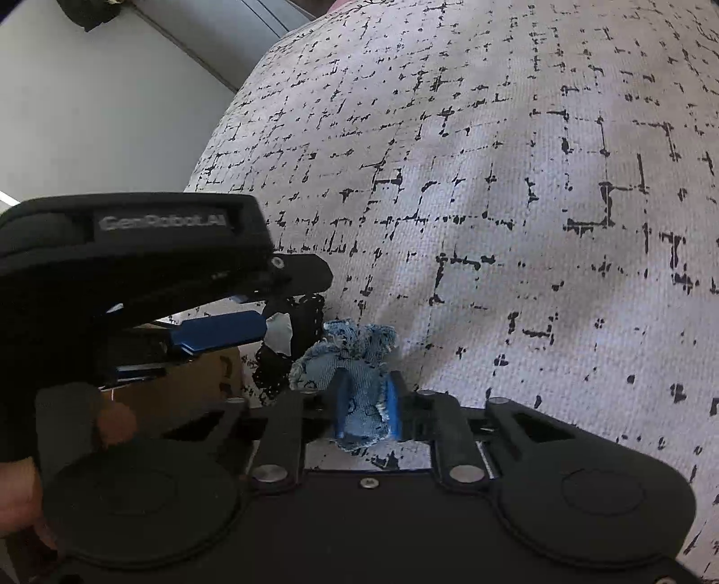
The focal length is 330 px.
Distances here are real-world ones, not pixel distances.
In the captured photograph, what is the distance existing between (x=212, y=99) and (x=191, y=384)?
1.53 metres

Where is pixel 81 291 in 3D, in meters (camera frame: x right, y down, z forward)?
(-0.071, -0.001, 0.060)

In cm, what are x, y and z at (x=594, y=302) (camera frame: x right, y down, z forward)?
(9.0, 0.2, 11.2)

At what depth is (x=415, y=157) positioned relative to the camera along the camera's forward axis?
0.629 ft

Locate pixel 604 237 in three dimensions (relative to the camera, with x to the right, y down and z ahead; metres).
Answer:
(0.100, -0.025, 0.116)

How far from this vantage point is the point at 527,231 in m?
0.14

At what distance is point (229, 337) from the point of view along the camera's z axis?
161 millimetres

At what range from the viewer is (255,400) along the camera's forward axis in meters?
0.21

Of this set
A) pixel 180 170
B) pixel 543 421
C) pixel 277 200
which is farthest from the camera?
pixel 180 170

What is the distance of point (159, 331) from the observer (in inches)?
5.63

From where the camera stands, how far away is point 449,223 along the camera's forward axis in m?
0.16

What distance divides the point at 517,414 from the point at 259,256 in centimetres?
8.5

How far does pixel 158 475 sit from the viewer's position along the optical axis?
0.05 m

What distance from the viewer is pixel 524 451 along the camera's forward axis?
0.196ft

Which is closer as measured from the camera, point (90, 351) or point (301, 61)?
point (90, 351)

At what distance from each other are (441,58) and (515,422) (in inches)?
10.54

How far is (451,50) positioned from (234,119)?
1.006ft

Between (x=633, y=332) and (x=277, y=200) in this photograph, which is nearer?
(x=633, y=332)

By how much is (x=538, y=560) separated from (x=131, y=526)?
63mm

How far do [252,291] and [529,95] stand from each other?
186 mm

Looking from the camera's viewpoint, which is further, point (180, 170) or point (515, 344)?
point (180, 170)

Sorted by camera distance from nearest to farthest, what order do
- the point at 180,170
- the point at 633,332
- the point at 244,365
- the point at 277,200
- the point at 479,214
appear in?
the point at 633,332
the point at 479,214
the point at 244,365
the point at 277,200
the point at 180,170

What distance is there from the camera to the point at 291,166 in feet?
0.90
